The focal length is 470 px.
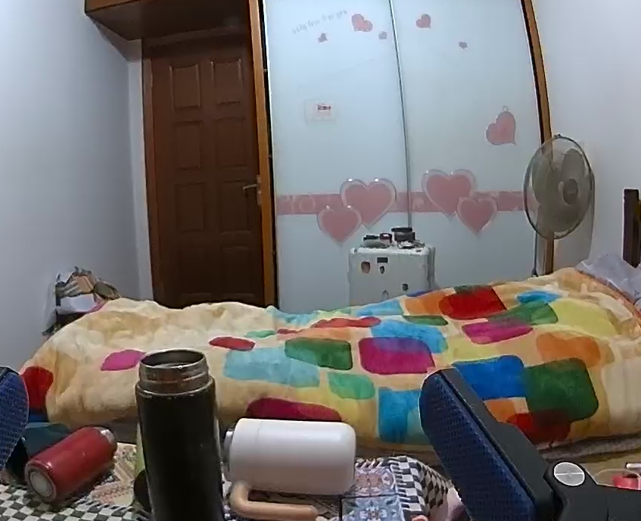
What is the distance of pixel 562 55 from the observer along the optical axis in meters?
1.945

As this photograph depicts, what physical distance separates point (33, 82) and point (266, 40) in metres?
1.219

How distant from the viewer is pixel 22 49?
1671 millimetres

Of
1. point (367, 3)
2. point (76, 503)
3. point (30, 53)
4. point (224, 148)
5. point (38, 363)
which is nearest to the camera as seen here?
point (76, 503)

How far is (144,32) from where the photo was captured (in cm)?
274.8

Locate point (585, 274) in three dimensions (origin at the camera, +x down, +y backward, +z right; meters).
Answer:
(0.050, -1.329, 0.859)

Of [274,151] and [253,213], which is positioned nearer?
[274,151]

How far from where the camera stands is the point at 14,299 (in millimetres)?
1693

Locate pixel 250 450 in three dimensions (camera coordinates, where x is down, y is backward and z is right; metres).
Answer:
(0.201, -0.465, -0.067)

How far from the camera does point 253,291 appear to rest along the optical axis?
10.061 feet

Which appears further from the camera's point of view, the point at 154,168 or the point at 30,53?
the point at 154,168

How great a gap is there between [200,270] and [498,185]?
1962 millimetres

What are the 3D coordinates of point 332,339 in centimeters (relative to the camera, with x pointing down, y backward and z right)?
(17.5, -103.8, 3.0)

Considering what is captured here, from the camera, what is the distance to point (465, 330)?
1109 mm

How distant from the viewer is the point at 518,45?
7.192 feet

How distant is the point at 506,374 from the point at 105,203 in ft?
8.070

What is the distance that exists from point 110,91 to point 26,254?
135.1 centimetres

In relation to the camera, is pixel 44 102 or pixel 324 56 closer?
pixel 44 102

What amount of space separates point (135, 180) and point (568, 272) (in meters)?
2.716

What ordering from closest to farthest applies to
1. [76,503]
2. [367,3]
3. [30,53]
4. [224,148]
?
[76,503], [30,53], [367,3], [224,148]

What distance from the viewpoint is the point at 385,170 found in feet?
7.675

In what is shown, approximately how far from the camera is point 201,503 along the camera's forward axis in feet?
1.082

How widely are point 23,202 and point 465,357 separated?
6.150 ft
